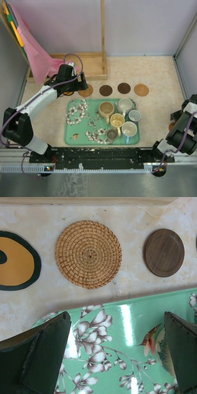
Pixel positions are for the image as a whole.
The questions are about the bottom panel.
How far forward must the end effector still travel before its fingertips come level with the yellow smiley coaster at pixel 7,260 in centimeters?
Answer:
10.0
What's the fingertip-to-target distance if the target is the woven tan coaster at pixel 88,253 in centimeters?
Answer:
14.6
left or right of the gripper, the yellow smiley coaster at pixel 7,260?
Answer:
left
